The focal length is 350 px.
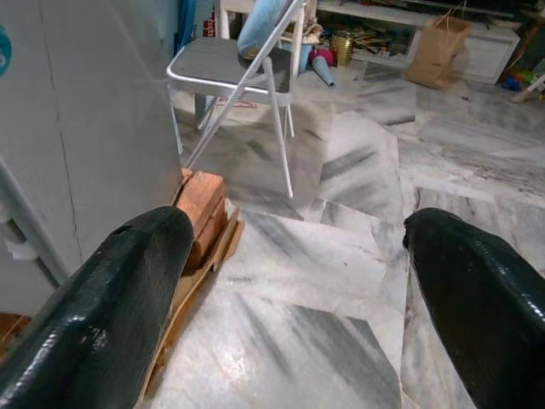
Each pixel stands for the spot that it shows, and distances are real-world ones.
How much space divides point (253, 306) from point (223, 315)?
0.086 m

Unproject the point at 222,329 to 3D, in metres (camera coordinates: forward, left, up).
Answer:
(0.921, 0.134, -0.344)

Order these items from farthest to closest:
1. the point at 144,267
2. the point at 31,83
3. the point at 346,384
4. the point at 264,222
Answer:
the point at 264,222
the point at 346,384
the point at 31,83
the point at 144,267

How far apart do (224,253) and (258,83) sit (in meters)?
0.520

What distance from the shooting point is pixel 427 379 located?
0.865 meters

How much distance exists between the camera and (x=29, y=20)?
15.51 inches

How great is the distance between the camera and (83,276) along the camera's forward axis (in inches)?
2.47

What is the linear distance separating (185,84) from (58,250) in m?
0.668

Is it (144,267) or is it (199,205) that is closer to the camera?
(144,267)

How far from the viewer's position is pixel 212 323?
0.930 meters

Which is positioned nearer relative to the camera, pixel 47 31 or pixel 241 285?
pixel 47 31

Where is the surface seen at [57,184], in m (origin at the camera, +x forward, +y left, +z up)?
(0.483, 0.303, 0.022)

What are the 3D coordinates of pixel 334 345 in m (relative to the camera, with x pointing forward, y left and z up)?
(0.912, -0.161, -0.384)

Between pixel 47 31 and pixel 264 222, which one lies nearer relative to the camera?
pixel 47 31

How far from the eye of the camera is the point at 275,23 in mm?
1004

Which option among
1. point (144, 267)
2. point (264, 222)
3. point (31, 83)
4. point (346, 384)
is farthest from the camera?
point (264, 222)

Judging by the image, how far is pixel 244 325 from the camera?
3.066 feet

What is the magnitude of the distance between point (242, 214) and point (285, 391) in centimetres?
58.3

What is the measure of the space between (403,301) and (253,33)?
0.913 m

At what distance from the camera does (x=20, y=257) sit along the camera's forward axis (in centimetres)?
50.6

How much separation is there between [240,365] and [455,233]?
887 millimetres

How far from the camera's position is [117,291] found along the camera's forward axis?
0.062m

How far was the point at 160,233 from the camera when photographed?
83mm
